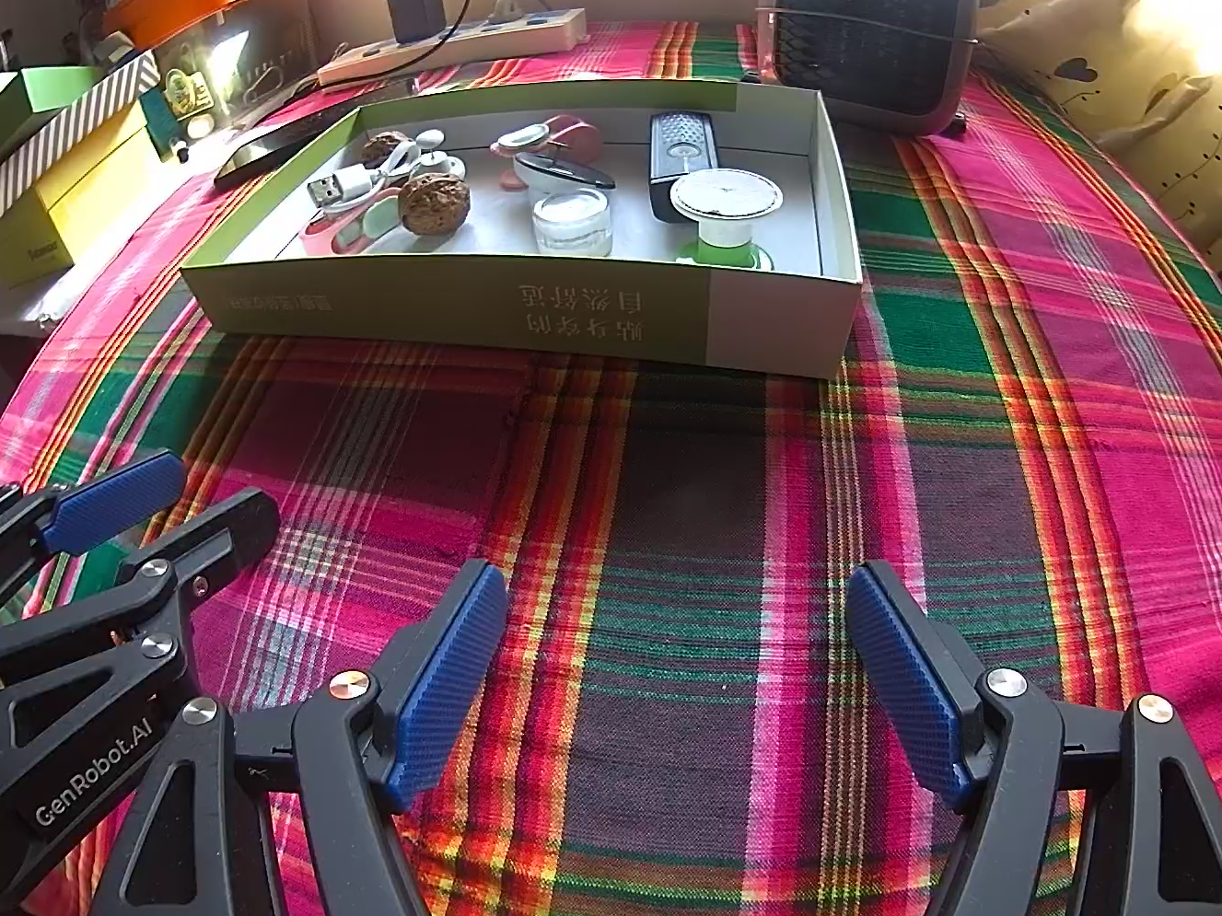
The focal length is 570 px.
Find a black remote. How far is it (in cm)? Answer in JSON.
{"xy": [683, 152], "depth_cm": 19.7}
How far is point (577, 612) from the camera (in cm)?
11.8
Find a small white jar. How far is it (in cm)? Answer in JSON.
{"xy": [573, 223], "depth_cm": 17.6}
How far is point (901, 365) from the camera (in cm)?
16.1
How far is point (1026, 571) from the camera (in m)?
0.12
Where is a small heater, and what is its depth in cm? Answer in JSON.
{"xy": [870, 23], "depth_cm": 22.1}
